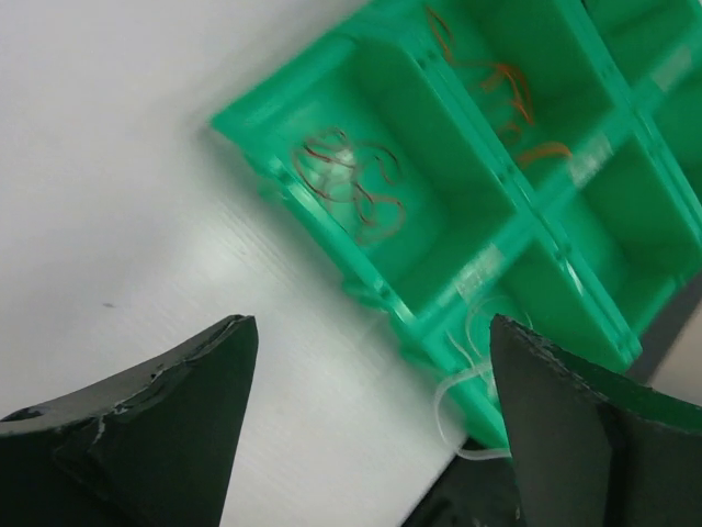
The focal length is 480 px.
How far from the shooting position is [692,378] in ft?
1.561

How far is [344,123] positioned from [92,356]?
9.05 inches

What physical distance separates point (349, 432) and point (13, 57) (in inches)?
12.82

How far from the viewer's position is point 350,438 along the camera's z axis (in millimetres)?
360

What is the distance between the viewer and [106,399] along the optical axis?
0.083 meters

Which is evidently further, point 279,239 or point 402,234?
point 402,234

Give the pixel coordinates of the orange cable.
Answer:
(517,91)

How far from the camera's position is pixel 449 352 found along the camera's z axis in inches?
11.59

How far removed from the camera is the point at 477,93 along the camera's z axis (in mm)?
386

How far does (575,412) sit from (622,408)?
1.2 cm

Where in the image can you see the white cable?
(465, 374)

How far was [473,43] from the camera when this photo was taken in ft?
1.261

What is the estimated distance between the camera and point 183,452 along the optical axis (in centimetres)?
9.6

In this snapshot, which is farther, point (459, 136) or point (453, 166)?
point (453, 166)

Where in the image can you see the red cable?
(355, 181)

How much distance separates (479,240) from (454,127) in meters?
0.075

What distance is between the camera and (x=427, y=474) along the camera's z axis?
38.1 cm

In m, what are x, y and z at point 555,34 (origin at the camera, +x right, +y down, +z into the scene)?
(0.148, -0.166, 0.336)

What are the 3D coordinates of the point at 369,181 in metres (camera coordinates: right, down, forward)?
(0.014, -0.061, 0.359)

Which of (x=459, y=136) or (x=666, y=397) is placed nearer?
(x=666, y=397)
